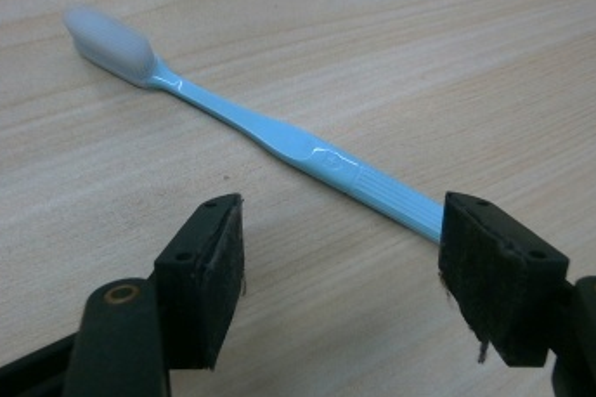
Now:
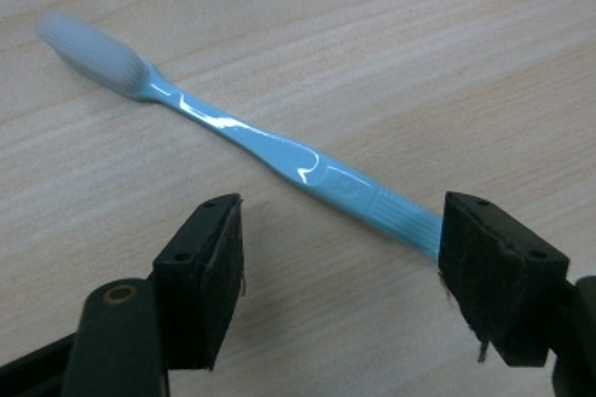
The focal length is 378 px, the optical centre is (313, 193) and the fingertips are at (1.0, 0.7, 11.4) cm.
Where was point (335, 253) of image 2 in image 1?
[324, 226]
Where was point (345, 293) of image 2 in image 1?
[335, 264]
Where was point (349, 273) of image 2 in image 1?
[338, 244]
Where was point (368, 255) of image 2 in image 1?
[355, 228]
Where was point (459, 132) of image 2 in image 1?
[427, 123]
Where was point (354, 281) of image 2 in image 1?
[343, 252]
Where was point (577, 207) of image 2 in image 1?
[532, 188]
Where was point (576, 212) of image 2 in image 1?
[531, 193]
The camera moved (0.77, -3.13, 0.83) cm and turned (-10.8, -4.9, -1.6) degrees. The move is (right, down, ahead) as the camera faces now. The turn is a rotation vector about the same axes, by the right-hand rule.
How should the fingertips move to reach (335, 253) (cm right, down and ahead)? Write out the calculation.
In image 1: (324, 226)
Lens distortion: small
With the camera's turn undone = (324, 226) rotated by (10.8, 4.9, 1.6) degrees = (357, 155)
Shift in y = 155 - 253 = -98 px
Pixels from centre = 155 - 193 = -38 px
Depth = (focal length · move down - pixels from centre · move ahead) / shift = (378 · (-3.13) - (-38) · 0.83) / (-98) = (-1183.14 - (-31.54)) / (-98) = -1151.6 / (-98) = 11.8 cm
Right of the camera = (x - centre x) · depth / focal length = (335 - 313) · 11.8 / 378 = 0.7 cm
Down from the camera = (y - centre y) · depth / focal length = (253 - 193) · 11.8 / 378 = 1.9 cm
Offset = (right, down, depth) - fingertips = (0.7, 1.9, 11.8) - (1.0, 0.7, 11.4) = (-0.3, 1.2, 0.4) cm
Between the fingers? maybe
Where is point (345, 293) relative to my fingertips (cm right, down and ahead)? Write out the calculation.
In image 1: (335, 264)
Lens distortion: small
With the camera's turn undone = (335, 264) rotated by (10.8, 4.9, 1.6) degrees = (366, 193)
Shift in y = 193 - 293 = -100 px
Pixels from centre = 193 - 193 = 0 px
Depth = (focal length · move down - pixels from centre · move ahead) / shift = (378 · (-3.13) - 0 · 0.83) / (-100) = (-1183.14 - 0) / (-100) = -1183.14 / (-100) = 11.8 cm
Right of the camera = (x - centre x) · depth / focal length = (345 - 313) · 11.8 / 378 = 1.0 cm
Down from the camera = (y - centre y) · depth / focal length = (293 - 193) · 11.8 / 378 = 3.1 cm
Offset = (right, down, depth) - fingertips = (1.0, 3.1, 11.8) - (1.0, 0.7, 11.4) = (0.0, 2.4, 0.4) cm
Between the fingers? no
